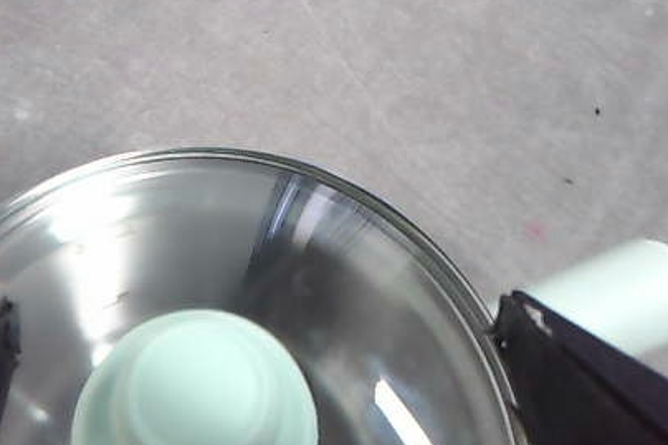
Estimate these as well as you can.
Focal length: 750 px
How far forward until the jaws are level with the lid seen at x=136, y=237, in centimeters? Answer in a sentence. Only counting the approach direction, the lid seen at x=136, y=237 is forward of the fingertip plane by 7.3 cm.
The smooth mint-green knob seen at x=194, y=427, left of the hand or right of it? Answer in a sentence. The smooth mint-green knob seen at x=194, y=427 lies to the gripper's left.
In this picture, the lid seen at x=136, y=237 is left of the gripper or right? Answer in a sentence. From the hand's current position, the lid seen at x=136, y=237 is to the left.
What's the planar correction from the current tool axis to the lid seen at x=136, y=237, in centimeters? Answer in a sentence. In the tool frame, pointing the fingers straight at the lid seen at x=136, y=237 calls for a shift of 3.4 cm left and 2.4 cm down.
